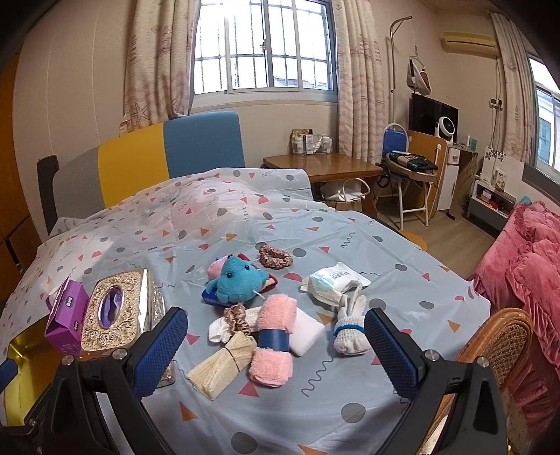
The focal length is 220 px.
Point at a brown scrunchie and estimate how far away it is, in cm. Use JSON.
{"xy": [275, 256], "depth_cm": 48.4}
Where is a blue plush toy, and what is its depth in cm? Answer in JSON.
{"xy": [238, 278], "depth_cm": 32.6}
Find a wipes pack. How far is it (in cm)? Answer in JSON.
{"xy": [333, 280], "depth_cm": 36.2}
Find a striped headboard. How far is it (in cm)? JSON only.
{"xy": [168, 151], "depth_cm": 87.9}
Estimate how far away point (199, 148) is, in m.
0.928
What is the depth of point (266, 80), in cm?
117.5
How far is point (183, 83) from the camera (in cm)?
82.9
